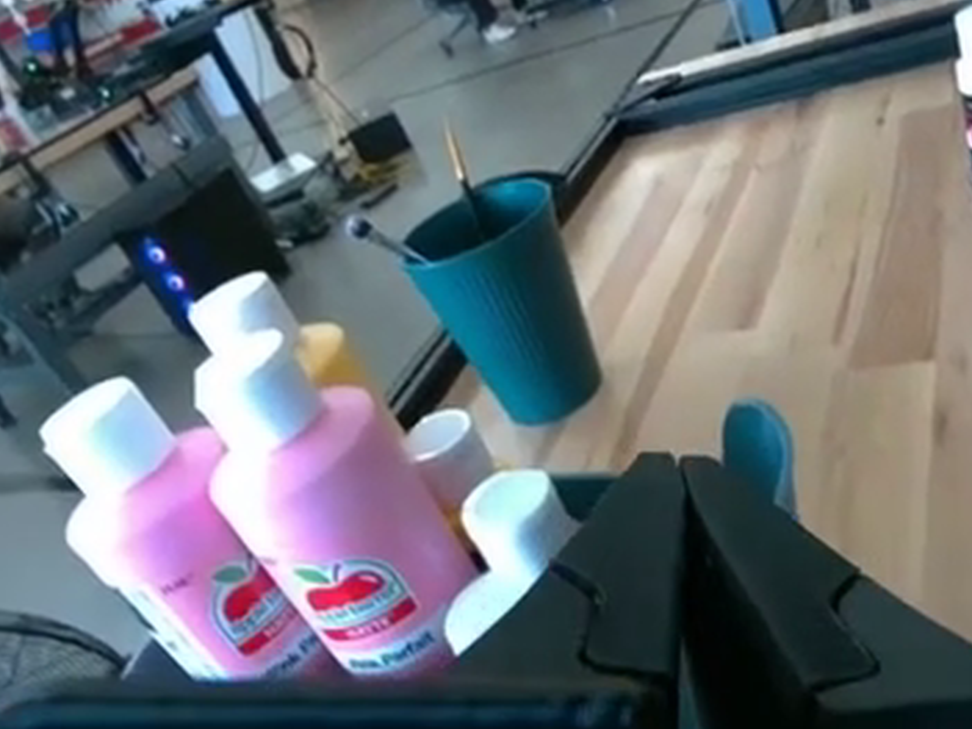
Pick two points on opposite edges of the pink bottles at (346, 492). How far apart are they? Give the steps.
Physical size ≈ 4.7 cm
Edges: (260, 559), (405, 447)
Size in pixels = sqrt((405 - 260)^2 + (559 - 447)^2) = 183 px
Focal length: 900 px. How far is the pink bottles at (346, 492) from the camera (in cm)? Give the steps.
Distance from the camera = focal length * physical size / size in pixels = 900 * 4.7 / 183 = 23.1 cm
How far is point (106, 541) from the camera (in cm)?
23.8
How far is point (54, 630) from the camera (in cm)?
129.3
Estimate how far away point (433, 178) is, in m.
4.108
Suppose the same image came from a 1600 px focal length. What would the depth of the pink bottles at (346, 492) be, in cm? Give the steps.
Distance from the camera = focal length * physical size / size in pixels = 1600 * 4.7 / 183 = 41.1 cm
